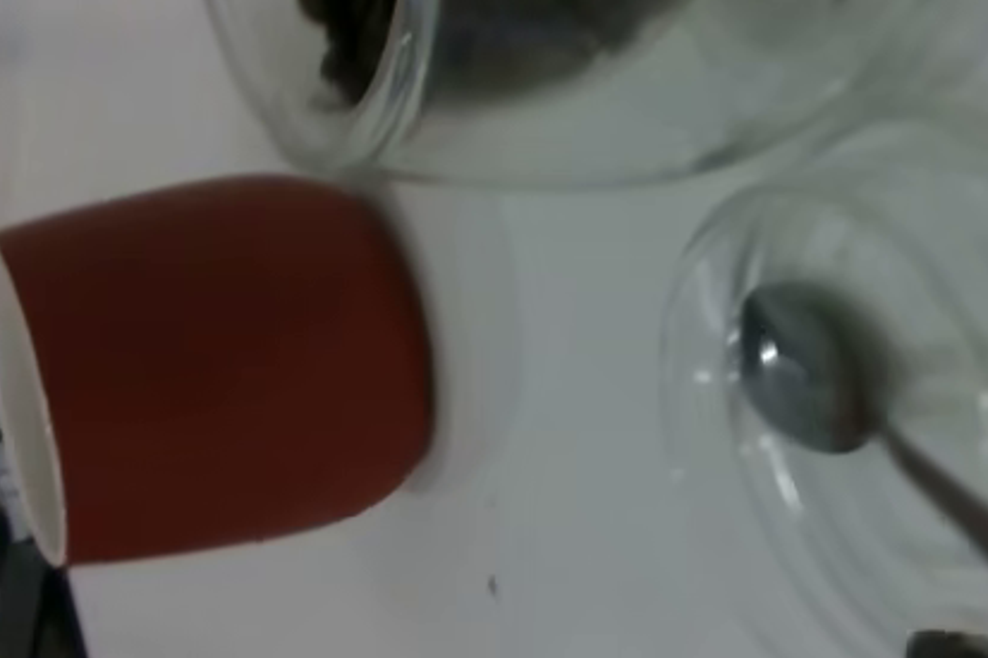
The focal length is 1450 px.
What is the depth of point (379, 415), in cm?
35.0
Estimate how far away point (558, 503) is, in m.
0.324
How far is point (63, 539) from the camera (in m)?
0.322
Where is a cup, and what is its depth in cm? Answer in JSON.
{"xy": [206, 348], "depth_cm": 32.6}
